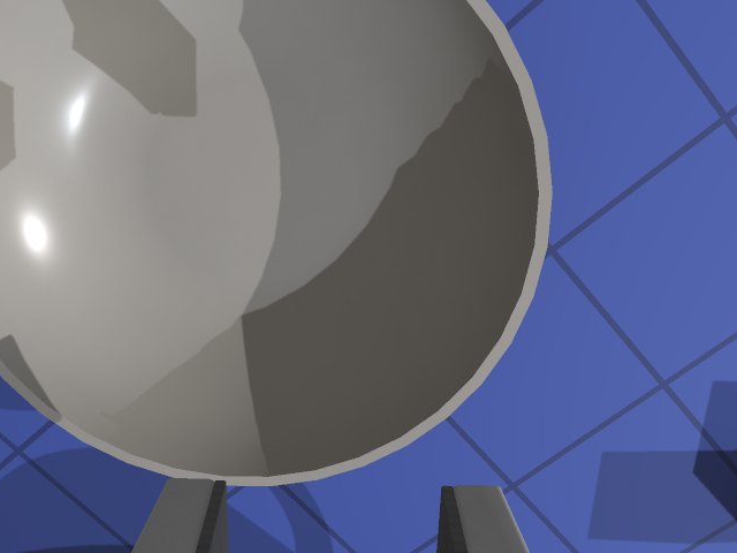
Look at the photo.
> What's the range from the camera to the spot at (88, 232)?
213 millimeters.
> is the spot at (113, 477) behind the spot at (50, 191) depth-wise
Return a boolean.
True
> Compute the depth of the bowl @ (235, 219) in camera coordinates.
216 millimeters.
> what depth is the spot at (453, 239) at
207 millimeters.
